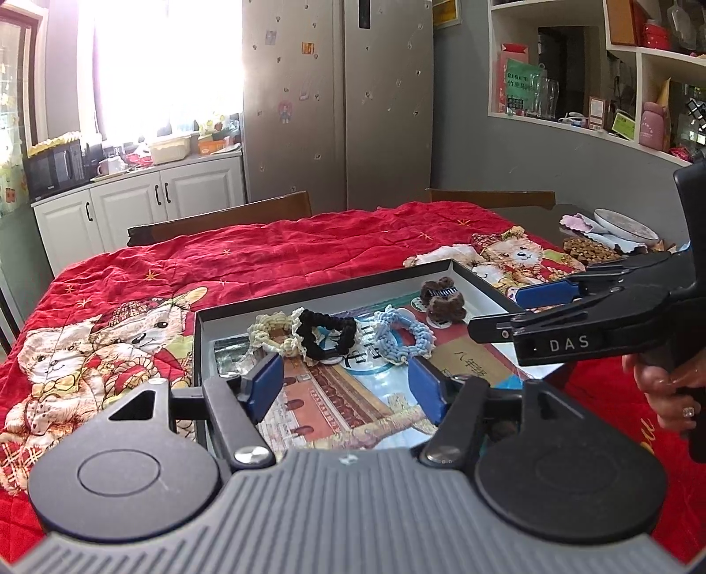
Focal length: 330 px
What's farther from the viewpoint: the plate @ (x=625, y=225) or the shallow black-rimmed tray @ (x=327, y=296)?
The plate is more distant.
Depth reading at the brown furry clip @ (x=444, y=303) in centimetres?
Estimated at 33 cm.
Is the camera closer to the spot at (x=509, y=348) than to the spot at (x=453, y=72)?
Yes
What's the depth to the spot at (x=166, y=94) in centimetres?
162 cm from the camera.
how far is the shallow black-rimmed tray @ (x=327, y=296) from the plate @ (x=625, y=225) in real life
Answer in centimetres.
About 82 cm.
